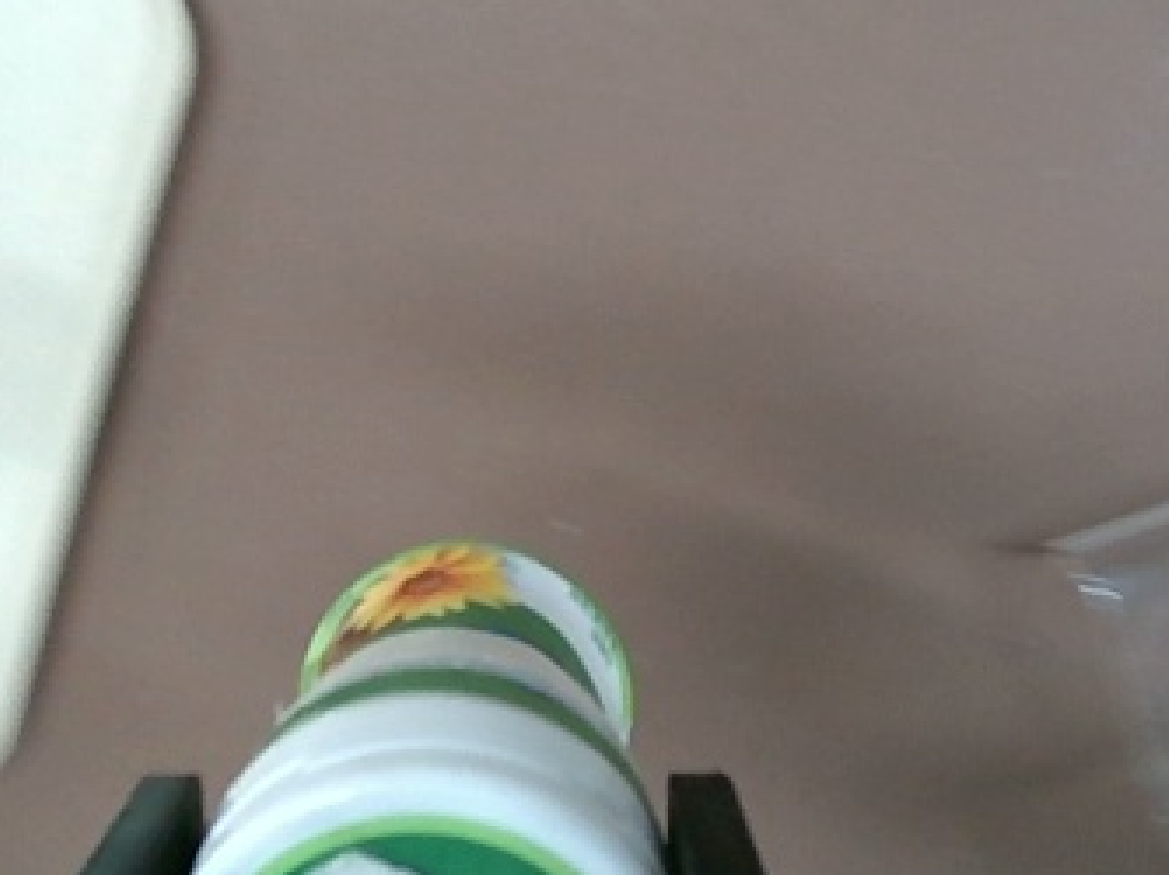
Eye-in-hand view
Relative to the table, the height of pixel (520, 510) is 0 millimetres.
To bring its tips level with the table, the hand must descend 234 millimetres.
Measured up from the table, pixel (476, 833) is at 254 millimetres.
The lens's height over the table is 370 millimetres.
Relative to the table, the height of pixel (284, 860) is 255 millimetres.
